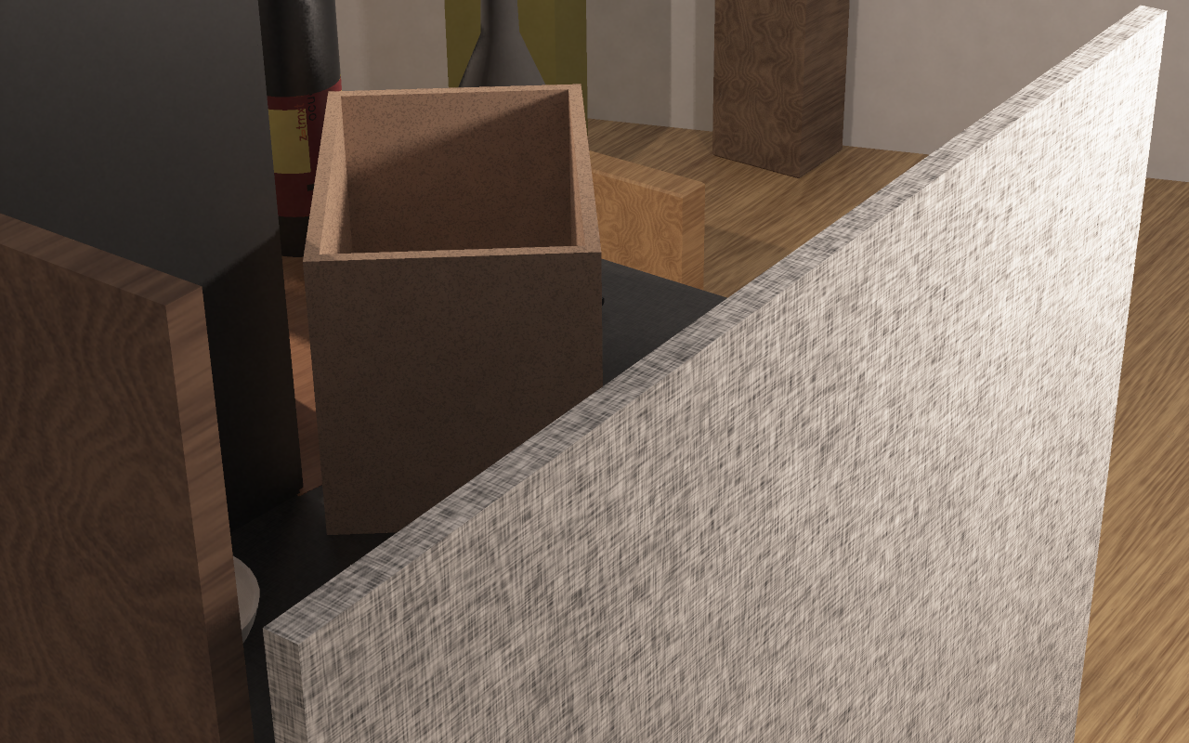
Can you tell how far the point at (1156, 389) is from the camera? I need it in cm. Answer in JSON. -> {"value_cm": 322}
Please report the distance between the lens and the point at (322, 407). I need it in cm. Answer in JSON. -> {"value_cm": 148}
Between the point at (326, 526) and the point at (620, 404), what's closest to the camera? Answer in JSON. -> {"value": "point at (620, 404)"}
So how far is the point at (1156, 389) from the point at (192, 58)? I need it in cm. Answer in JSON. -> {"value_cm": 217}
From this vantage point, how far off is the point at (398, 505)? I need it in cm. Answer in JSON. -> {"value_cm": 153}
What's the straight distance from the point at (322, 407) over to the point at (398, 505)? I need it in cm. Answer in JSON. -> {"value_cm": 10}
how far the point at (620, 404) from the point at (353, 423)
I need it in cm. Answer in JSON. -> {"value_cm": 48}
